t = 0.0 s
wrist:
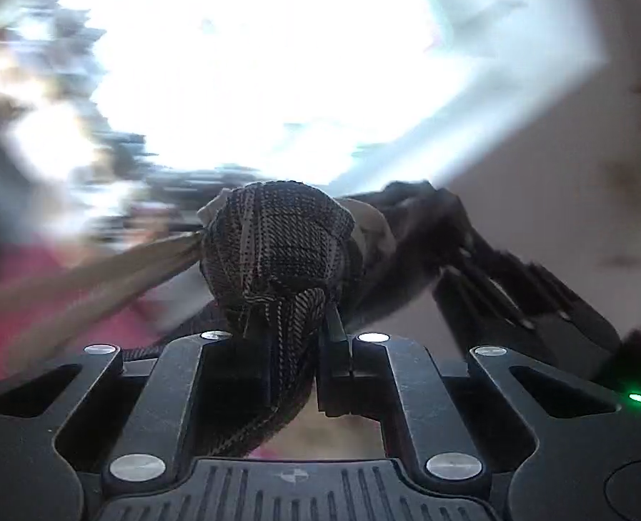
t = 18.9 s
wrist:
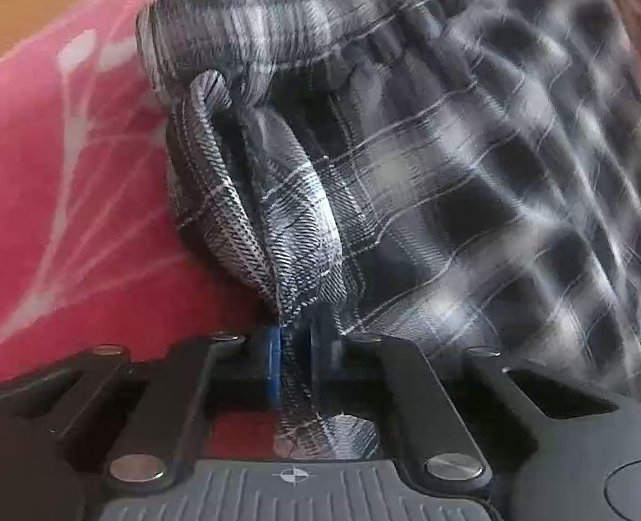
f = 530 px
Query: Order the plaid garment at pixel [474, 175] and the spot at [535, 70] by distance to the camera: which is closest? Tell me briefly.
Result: The closer one is the plaid garment at pixel [474, 175].
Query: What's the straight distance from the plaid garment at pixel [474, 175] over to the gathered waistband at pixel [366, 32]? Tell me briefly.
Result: Just about 7 cm.
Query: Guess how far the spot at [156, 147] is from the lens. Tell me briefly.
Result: The camera is 16 cm from the spot at [156, 147].
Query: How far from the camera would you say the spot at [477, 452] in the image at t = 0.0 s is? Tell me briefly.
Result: Roughly 7 cm from the viewpoint.
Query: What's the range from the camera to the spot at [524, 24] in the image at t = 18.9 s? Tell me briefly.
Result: It's roughly 27 cm from the lens.
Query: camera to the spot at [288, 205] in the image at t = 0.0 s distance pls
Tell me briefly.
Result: Looks like 14 cm.
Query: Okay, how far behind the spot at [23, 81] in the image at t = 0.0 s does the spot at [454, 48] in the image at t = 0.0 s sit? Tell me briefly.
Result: It's 71 cm farther away.
